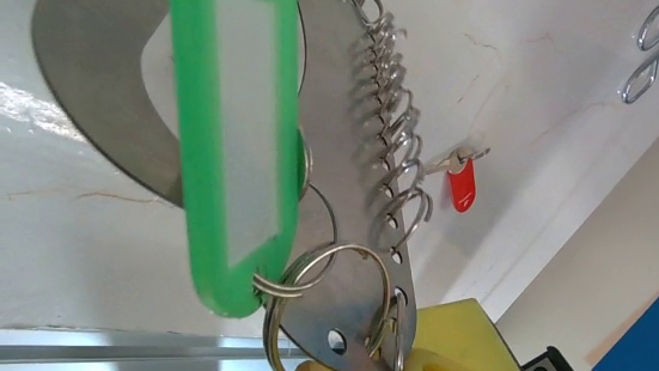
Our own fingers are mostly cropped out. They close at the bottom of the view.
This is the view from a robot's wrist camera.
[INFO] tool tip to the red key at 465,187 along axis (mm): 234
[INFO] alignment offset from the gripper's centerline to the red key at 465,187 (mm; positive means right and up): +55, -72
